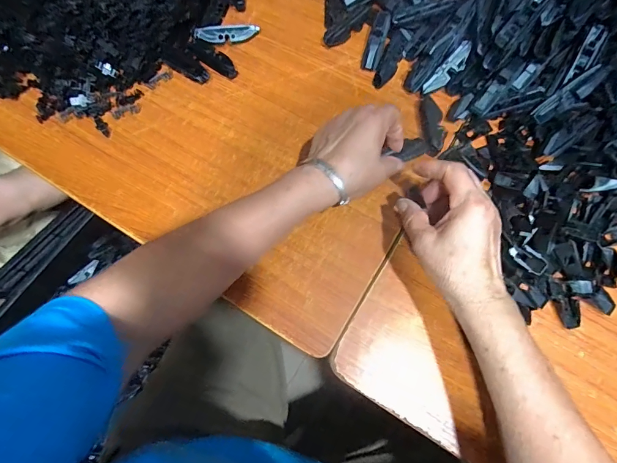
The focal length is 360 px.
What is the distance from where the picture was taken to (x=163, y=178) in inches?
16.97

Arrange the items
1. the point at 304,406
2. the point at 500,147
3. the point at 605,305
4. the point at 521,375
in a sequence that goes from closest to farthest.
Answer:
the point at 521,375 < the point at 605,305 < the point at 500,147 < the point at 304,406

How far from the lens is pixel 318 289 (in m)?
0.38

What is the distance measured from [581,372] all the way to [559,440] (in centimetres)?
13.9

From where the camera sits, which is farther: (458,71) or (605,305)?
(458,71)

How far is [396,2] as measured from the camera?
1.542ft

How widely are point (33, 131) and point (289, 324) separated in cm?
40.2

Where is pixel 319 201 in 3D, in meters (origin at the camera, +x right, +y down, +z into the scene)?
(0.010, -0.027, 0.328)

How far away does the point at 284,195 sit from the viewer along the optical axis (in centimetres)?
31.5

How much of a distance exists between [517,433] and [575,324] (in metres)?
0.16

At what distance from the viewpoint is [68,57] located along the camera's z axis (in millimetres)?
454

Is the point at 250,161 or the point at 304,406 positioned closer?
the point at 250,161

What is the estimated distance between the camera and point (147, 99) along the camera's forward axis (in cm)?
46.6

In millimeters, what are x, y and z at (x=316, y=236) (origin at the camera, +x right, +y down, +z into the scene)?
(9, 5, 399)

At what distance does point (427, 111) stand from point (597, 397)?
0.33 metres

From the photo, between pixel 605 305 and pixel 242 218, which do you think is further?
pixel 605 305

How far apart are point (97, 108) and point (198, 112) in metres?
0.13

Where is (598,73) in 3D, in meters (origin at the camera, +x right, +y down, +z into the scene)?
(0.307, -0.168, 0.390)

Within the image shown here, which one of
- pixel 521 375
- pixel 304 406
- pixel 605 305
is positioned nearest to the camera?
pixel 521 375

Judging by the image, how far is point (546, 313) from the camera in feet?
1.21

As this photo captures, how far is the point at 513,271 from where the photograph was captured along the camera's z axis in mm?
374

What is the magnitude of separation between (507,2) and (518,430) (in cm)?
41.4

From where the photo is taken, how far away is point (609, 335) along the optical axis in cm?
36.3
